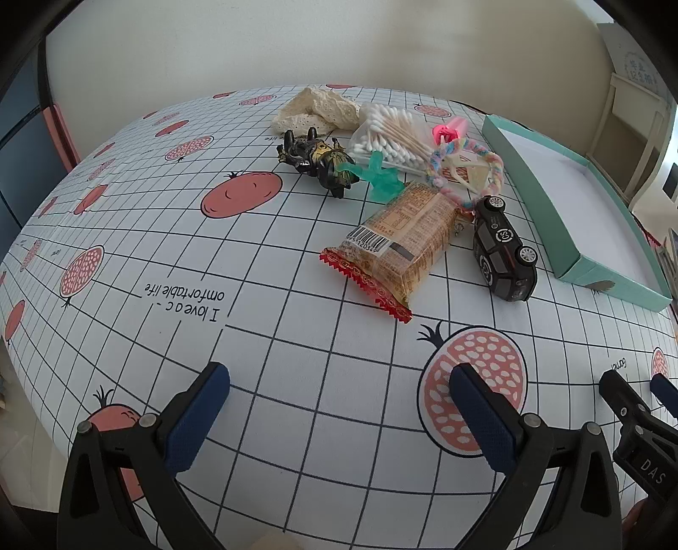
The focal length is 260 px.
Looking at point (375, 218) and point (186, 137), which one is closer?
point (375, 218)

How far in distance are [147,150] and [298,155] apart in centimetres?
32.7

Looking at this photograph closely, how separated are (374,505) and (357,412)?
0.146 ft

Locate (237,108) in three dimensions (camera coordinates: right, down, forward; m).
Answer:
(-0.183, -0.336, 0.364)

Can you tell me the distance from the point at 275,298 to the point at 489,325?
0.120 m

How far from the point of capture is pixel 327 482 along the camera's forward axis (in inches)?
3.43

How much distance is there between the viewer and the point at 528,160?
0.251m

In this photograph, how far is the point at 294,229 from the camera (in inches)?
6.63

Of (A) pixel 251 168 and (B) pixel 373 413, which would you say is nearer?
(B) pixel 373 413

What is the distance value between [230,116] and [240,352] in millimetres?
409

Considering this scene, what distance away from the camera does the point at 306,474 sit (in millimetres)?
89

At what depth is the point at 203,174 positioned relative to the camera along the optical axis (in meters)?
0.220

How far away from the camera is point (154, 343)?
0.397ft

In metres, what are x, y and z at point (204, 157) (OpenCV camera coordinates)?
(-0.155, -0.156, 0.246)

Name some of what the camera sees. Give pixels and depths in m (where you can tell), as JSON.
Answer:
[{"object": "black toy car", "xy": [504, 247], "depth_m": 0.123}, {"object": "cracker packet", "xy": [396, 239], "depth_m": 0.126}, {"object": "green plastic toy", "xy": [379, 177], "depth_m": 0.167}, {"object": "dark figurine", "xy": [316, 161], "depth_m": 0.171}, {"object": "pastel braided ring", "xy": [466, 169]}]

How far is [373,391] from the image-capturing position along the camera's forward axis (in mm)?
111

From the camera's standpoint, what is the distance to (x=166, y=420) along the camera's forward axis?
6.3 centimetres
